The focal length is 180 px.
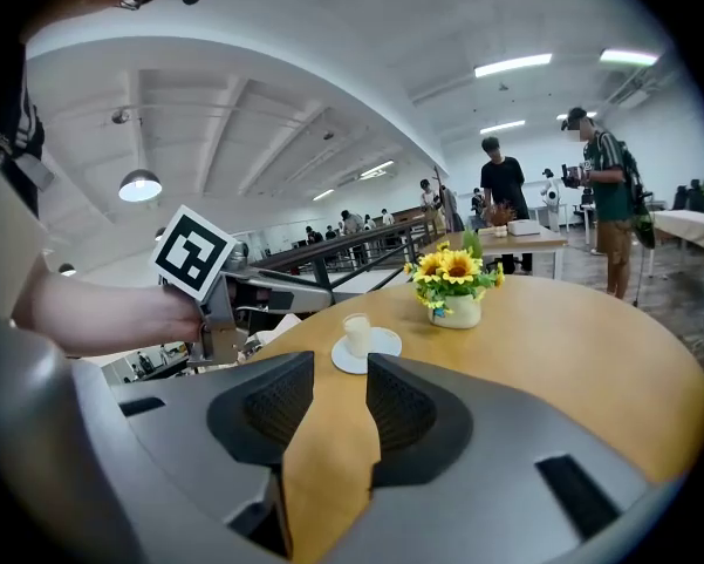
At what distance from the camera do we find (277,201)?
18.510ft

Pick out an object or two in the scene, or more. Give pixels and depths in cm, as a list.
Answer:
- cup [356,334]: 36.0 cm

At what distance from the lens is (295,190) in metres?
5.753

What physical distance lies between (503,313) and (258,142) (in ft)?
16.307

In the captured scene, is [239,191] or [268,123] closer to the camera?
[268,123]

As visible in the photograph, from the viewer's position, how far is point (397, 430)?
0.082 m

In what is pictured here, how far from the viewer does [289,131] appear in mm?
3049

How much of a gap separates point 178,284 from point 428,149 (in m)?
4.160

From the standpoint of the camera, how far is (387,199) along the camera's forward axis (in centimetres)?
560.6

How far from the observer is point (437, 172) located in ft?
7.433

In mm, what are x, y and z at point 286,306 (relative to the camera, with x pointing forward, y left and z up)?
(179, 69, -26)

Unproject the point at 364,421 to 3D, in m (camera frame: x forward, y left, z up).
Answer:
(0.221, -0.020, -0.200)

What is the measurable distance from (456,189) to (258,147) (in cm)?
572.4

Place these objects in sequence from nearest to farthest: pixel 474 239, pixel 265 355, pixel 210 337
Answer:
pixel 210 337, pixel 474 239, pixel 265 355

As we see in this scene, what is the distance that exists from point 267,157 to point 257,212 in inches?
91.66

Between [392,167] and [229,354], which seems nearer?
[229,354]

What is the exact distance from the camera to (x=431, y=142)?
3.404m

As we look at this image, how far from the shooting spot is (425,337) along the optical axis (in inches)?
14.74
